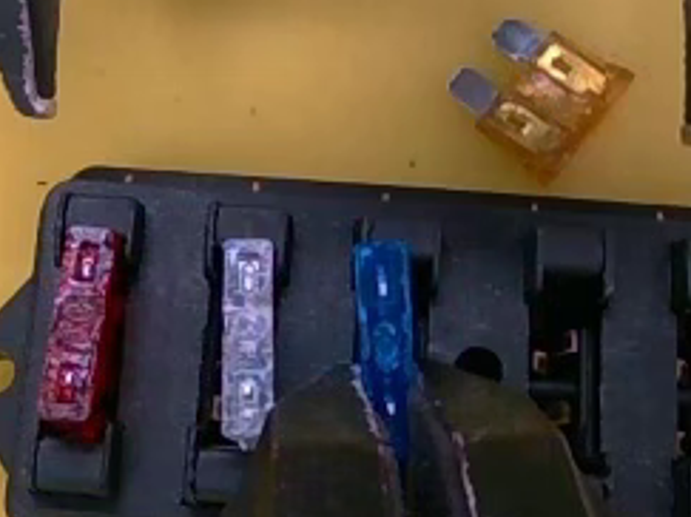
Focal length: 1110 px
Approaching the red fuse @ <95, 285> to sweep it over to the blue fuse @ <379, 262>: come at it from the left or right, in camera terms? left
If the camera pans left, does the red fuse @ <95, 285> leave the frame earlier or later than whatever is at the centre right now? later
